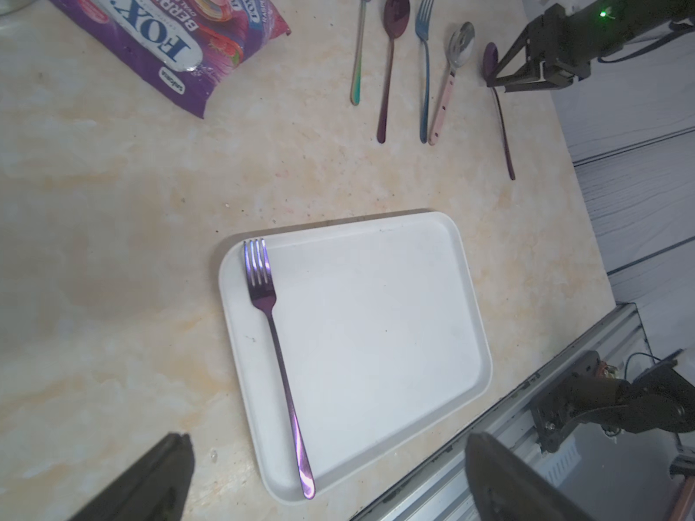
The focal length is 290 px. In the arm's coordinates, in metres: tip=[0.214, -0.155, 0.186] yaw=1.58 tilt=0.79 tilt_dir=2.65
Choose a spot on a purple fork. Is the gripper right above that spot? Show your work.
Purple fork: pixel (258, 270)
Where the gripper would land: (228, 373)
Error right in the picture: about 0.020 m
Error up in the picture: about 0.082 m
Picture right, in the arm's axes = (cos(yaw), sin(yaw)) = (cos(1.58), sin(1.58)) = (-0.009, 1.000)
Picture up, in the arm's axes = (-sin(yaw), cos(yaw)) = (-1.000, -0.009)
Move = error right * picture right + error up * picture up = 0.020 * (-0.009, 1.000) + 0.082 * (-1.000, -0.009) = (-0.082, 0.019) m
Target = tip + move = (0.214, -0.155) + (-0.082, 0.019) = (0.132, -0.136) m
Distance to move = sqrt((-0.082)^2 + 0.019^2) = 0.084 m
Lined up (within 0.02 m)? 0.084 >= 0.02, so no
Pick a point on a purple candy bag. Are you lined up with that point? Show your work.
Purple candy bag: pixel (183, 42)
Where the gripper would land: (228, 373)
Error right in the picture: about -0.056 m
Error up in the picture: about 0.250 m
Picture right, in the arm's axes = (cos(yaw), sin(yaw)) = (cos(1.58), sin(1.58)) = (-0.009, 1.000)
Picture up, in the arm's axes = (-sin(yaw), cos(yaw)) = (-1.000, -0.009)
Move = error right * picture right + error up * picture up = -0.056 * (-0.009, 1.000) + 0.250 * (-1.000, -0.009) = (-0.249, -0.058) m
Target = tip + move = (0.214, -0.155) + (-0.249, -0.058) = (-0.035, -0.213) m
Distance to move = sqrt((-0.249)^2 + (-0.058)^2) = 0.256 m
Lined up (within 0.02 m)? 0.256 >= 0.02, so no
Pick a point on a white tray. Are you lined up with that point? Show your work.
White tray: pixel (380, 324)
Where the gripper would land: (228, 373)
Error right in the picture: about 0.157 m
Error up in the picture: about 0.040 m
Picture right, in the arm's axes = (cos(yaw), sin(yaw)) = (cos(1.58), sin(1.58)) = (-0.009, 1.000)
Picture up, in the arm's axes = (-sin(yaw), cos(yaw)) = (-1.000, -0.009)
Move = error right * picture right + error up * picture up = 0.157 * (-0.009, 1.000) + 0.040 * (-1.000, -0.009) = (-0.041, 0.157) m
Target = tip + move = (0.214, -0.155) + (-0.041, 0.157) = (0.173, 0.002) m
Distance to move = sqrt((-0.041)^2 + 0.157^2) = 0.162 m
Lined up (within 0.02 m)? 0.162 >= 0.02, so no
